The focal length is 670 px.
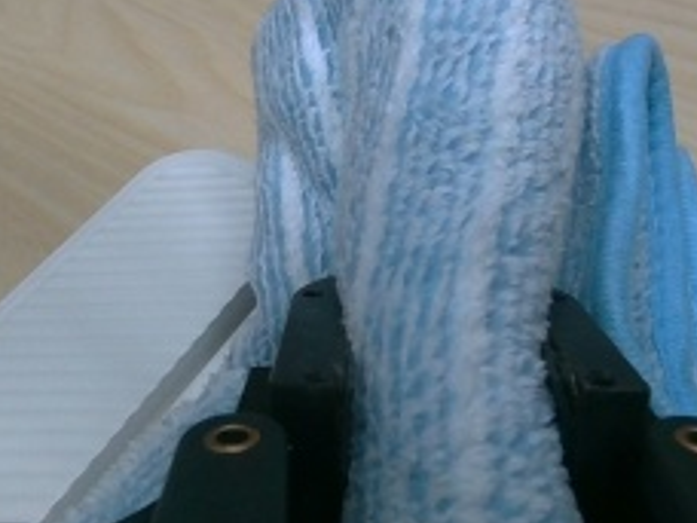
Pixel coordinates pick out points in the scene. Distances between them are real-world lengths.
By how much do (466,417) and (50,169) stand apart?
15.9 centimetres

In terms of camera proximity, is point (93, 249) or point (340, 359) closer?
point (340, 359)

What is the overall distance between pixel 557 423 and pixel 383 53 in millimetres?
53

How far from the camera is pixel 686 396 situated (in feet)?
0.317

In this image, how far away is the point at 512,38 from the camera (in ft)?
0.281

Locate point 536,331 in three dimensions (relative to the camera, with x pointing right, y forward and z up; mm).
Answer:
(21, 75, -8)

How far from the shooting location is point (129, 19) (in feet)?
0.762

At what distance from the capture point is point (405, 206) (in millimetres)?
80

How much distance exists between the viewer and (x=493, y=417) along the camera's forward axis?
67 millimetres

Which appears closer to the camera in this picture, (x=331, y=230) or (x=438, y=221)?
(x=438, y=221)

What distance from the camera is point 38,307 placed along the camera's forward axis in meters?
0.149

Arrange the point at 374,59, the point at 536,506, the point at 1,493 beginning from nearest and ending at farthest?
the point at 536,506 < the point at 374,59 < the point at 1,493

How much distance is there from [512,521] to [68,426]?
0.328ft

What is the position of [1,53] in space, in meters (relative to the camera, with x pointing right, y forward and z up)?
(-0.115, 0.227, 0.069)

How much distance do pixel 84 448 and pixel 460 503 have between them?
0.091 meters

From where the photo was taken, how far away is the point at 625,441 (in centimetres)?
6.6

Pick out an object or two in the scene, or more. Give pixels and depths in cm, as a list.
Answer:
- cloth (457,230): 7.7 cm

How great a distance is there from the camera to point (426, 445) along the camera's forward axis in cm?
6.6
